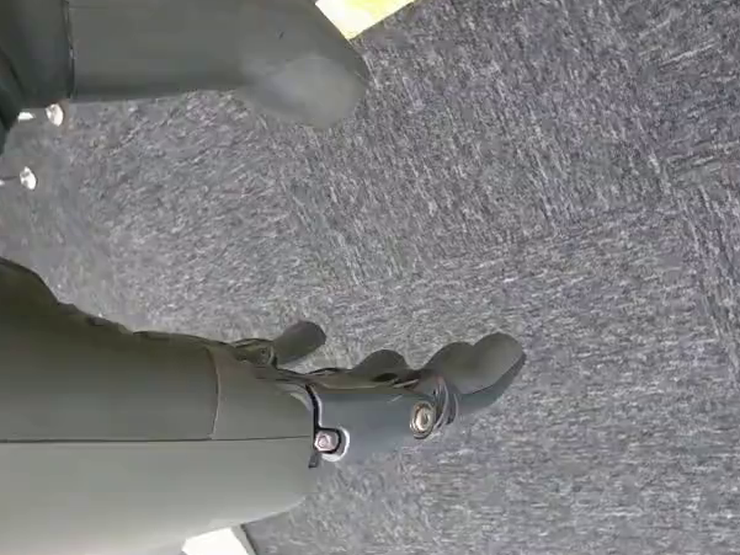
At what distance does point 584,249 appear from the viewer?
632 millimetres

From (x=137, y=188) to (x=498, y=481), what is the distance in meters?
0.817

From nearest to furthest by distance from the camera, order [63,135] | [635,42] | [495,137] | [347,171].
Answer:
1. [635,42]
2. [495,137]
3. [347,171]
4. [63,135]

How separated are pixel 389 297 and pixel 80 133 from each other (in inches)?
27.53

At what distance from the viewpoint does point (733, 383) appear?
1.983 ft

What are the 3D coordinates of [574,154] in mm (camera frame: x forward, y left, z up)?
(599, -231, 139)

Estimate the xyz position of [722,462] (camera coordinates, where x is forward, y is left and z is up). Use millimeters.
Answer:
(643, -433, -227)

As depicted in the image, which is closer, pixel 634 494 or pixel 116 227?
pixel 634 494

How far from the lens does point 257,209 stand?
86.5 cm

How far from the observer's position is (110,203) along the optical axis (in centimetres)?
105.7

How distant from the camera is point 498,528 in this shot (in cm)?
86.1

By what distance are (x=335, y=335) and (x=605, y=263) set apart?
43.5cm

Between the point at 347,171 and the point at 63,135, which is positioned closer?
the point at 347,171

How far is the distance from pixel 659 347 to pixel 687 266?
0.354 ft

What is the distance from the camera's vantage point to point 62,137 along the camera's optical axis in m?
1.058

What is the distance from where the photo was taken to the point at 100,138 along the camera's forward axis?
3.288 feet

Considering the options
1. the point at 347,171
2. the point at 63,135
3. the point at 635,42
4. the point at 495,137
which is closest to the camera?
the point at 635,42

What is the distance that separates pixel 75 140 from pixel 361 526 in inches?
36.82

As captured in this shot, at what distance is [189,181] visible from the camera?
3.025ft

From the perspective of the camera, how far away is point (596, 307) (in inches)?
25.61

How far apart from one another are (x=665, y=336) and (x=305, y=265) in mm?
516

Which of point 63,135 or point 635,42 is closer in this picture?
point 635,42

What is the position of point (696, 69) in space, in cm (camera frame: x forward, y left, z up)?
(51.5, -32.0, 20.4)
